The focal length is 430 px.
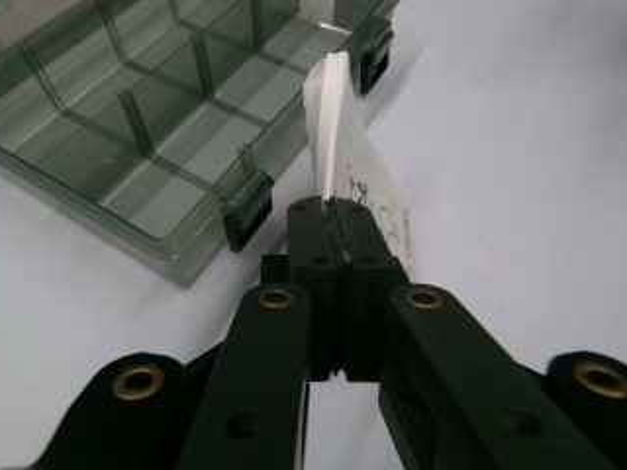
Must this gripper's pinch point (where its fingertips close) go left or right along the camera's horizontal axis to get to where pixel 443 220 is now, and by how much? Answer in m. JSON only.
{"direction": "right", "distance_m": 0.054}

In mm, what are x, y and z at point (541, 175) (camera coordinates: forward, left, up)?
(216, -114, 30)

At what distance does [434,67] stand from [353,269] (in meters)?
0.214

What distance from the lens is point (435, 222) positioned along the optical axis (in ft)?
0.648

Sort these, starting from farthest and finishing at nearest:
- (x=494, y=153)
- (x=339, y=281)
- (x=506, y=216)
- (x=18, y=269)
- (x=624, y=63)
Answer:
1. (x=624, y=63)
2. (x=494, y=153)
3. (x=506, y=216)
4. (x=18, y=269)
5. (x=339, y=281)

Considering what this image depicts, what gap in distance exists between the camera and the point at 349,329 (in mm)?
85

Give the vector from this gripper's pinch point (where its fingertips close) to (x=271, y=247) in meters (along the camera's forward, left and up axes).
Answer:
(0.074, 0.024, -0.004)

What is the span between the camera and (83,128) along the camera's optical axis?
0.547 ft

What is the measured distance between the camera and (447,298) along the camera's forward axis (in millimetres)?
77

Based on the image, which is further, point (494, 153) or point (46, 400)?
point (494, 153)

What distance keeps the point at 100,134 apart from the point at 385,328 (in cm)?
15.2

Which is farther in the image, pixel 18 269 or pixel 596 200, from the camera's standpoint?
pixel 596 200

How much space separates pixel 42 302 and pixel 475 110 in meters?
0.233

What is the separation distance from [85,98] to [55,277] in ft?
0.358

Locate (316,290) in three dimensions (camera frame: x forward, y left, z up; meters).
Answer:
(0.085, 0.000, -0.011)

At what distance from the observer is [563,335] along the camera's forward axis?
172 mm

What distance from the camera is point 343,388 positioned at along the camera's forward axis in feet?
0.513

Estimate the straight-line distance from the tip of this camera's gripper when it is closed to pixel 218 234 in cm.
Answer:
6.9

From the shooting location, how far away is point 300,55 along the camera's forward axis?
256 millimetres

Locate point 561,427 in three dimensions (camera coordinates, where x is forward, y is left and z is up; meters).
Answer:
(0.050, -0.029, -0.023)

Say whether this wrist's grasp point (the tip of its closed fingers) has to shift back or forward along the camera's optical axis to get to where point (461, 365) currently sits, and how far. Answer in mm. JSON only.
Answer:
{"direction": "back", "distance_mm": 52}

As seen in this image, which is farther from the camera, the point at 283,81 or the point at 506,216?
the point at 283,81

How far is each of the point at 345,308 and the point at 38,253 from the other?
6.20 inches

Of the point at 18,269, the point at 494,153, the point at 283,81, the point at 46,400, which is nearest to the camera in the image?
the point at 46,400

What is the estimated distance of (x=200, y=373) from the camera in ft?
0.220

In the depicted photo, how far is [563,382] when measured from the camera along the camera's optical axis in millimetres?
61

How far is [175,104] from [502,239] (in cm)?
16.9
